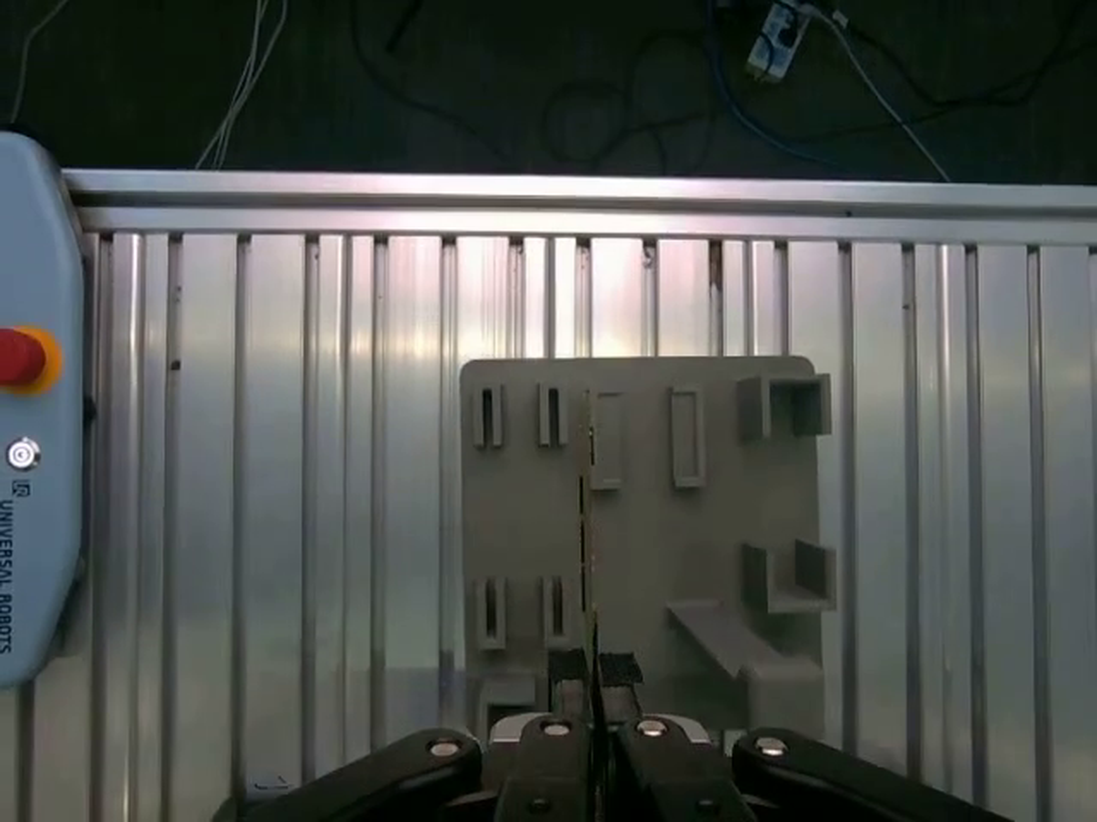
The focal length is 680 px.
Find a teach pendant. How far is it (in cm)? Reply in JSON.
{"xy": [35, 514], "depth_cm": 35.2}
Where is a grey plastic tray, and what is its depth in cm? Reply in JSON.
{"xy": [703, 548], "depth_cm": 39.0}
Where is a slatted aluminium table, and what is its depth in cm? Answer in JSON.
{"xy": [309, 514], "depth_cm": 39.3}
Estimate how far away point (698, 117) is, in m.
1.23
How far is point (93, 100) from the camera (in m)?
1.20
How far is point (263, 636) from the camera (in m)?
0.39
